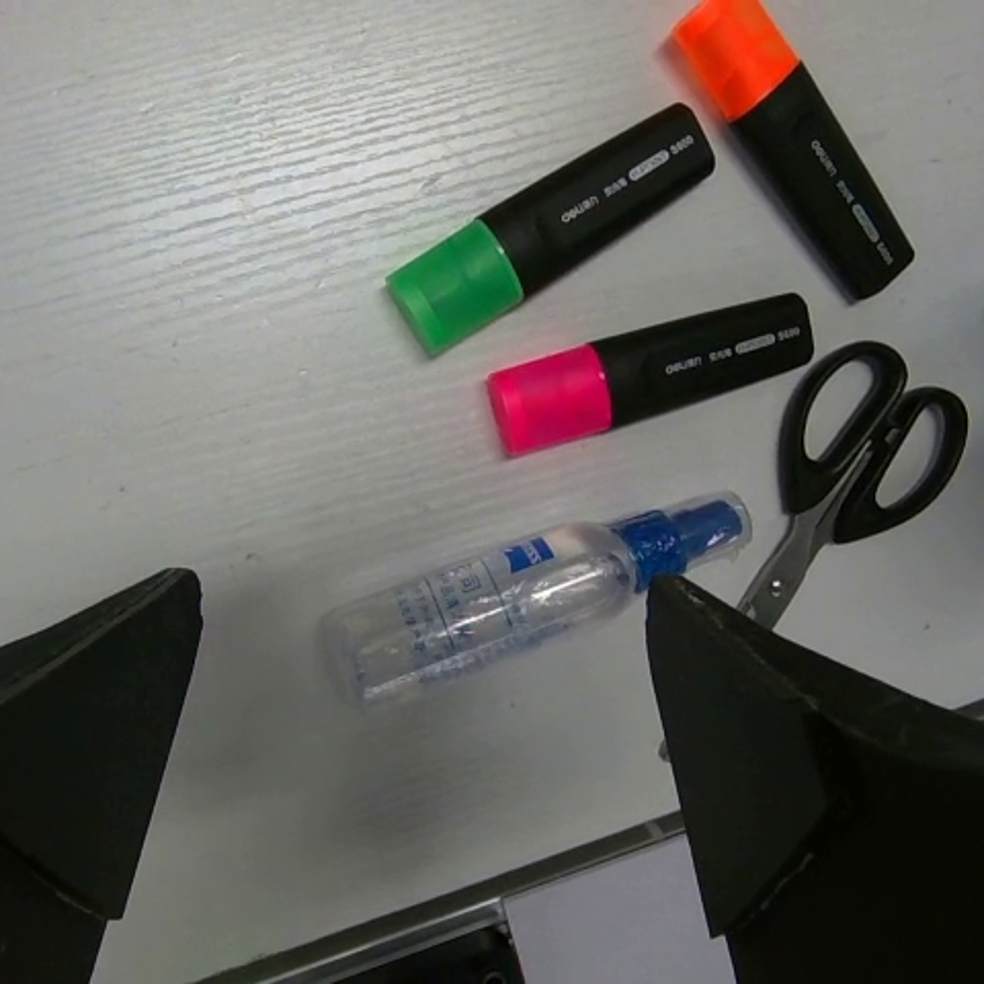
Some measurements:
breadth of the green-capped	1.3 in
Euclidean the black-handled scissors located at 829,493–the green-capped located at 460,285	5.7 in
